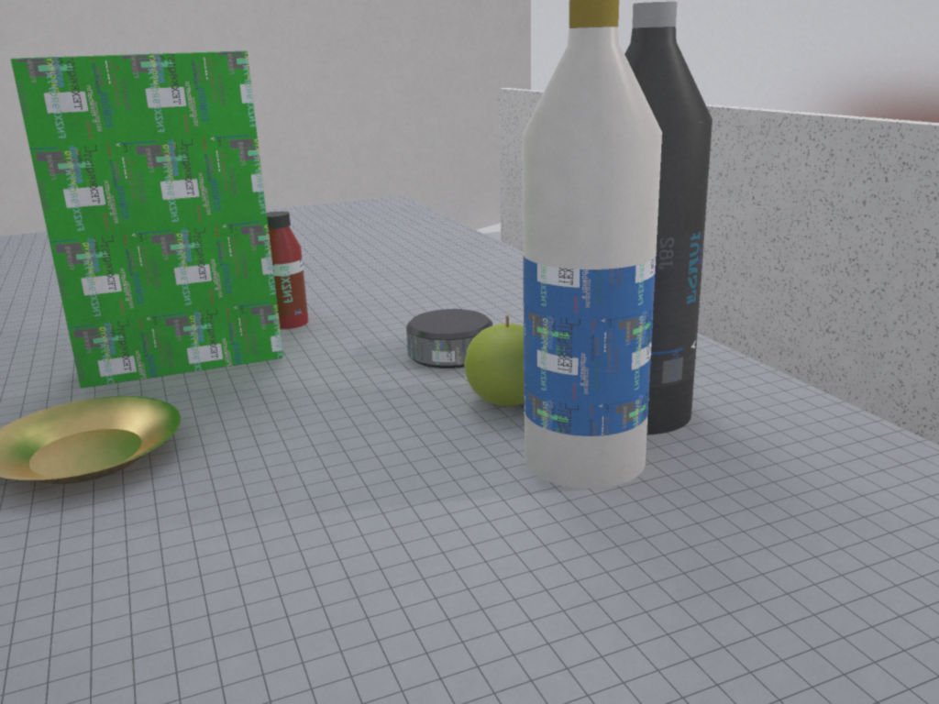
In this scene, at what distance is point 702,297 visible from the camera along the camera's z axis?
1195 millimetres

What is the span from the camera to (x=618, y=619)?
438mm

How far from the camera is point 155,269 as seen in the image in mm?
752

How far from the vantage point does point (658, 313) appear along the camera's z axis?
60.5 centimetres

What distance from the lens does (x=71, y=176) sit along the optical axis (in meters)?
0.70

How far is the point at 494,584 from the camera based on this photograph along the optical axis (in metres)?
0.47

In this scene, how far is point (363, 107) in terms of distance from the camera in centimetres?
475.0

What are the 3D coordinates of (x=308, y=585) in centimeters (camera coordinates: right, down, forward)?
(-9.2, 13.4, 47.4)

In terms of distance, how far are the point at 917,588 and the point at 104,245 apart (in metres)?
0.67

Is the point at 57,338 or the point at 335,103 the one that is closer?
the point at 57,338

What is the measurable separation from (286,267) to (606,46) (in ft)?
1.60

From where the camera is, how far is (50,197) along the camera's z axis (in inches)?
27.70

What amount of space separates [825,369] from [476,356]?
21.13 inches

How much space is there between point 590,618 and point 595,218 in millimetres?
231

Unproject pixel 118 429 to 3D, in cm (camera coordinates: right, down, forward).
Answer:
(-28.4, 6.3, 66.8)

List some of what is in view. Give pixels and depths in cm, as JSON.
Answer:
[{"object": "can", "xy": [444, 336], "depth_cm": 76.9}, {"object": "plate", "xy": [84, 438], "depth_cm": 65.4}]

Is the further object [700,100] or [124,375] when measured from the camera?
[124,375]

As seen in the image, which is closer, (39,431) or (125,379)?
(39,431)
